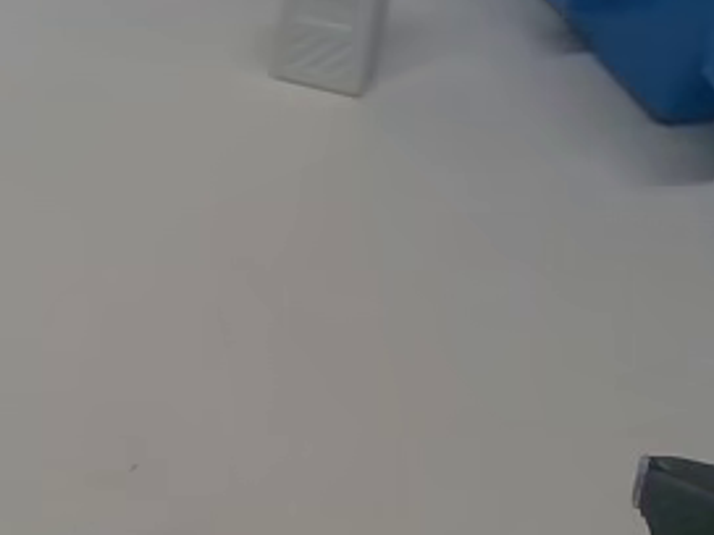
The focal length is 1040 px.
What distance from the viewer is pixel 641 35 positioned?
22.8 cm

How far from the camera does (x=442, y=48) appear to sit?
24.5cm

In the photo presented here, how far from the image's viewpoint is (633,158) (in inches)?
8.63

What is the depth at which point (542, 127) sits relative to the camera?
224 mm
